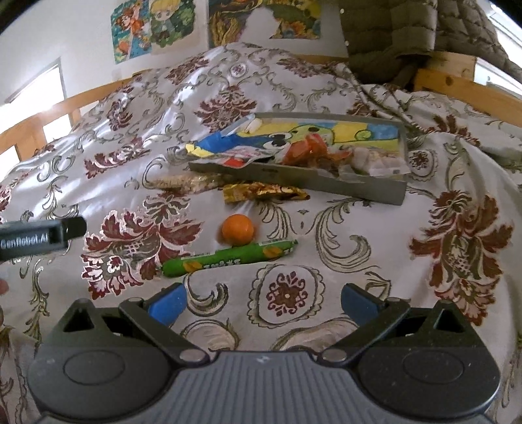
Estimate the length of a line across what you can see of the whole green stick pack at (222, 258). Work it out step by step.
Actual size: about 13.9 cm
Endpoints: (161, 269), (294, 246)
Size in the image = sqrt((294 - 161)^2 + (269 - 246)^2) = 135 px
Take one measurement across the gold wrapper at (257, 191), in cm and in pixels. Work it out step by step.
Actual size: about 10.4 cm
Endpoints: (223, 193), (302, 190)
Size in the image = sqrt((302 - 223)^2 + (193 - 190)^2) = 79 px
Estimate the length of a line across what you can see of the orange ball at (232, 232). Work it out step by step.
Actual size: about 3.7 cm
Endpoints: (222, 238), (252, 223)
Size in the image = sqrt((252 - 222)^2 + (238 - 223)^2) = 34 px
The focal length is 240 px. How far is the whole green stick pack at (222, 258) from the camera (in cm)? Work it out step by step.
Distance from the camera = focal length * actual size / size in the image = 240 * 13.9 / 135 = 24.7 cm
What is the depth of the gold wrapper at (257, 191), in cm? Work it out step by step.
Distance from the camera = focal length * actual size / size in the image = 240 * 10.4 / 79 = 31.6 cm
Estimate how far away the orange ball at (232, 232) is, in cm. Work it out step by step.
Distance from the camera = focal length * actual size / size in the image = 240 * 3.7 / 34 = 26.1 cm
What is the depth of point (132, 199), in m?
0.311
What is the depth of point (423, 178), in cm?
29.7
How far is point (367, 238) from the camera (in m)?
0.239
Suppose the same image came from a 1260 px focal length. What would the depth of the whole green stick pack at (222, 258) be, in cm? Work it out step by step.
Distance from the camera = focal length * actual size / size in the image = 1260 * 13.9 / 135 = 129.7 cm
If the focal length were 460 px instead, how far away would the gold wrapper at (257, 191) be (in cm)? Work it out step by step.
Distance from the camera = focal length * actual size / size in the image = 460 * 10.4 / 79 = 60.6 cm
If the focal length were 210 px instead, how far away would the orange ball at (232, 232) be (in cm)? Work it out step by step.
Distance from the camera = focal length * actual size / size in the image = 210 * 3.7 / 34 = 22.9 cm
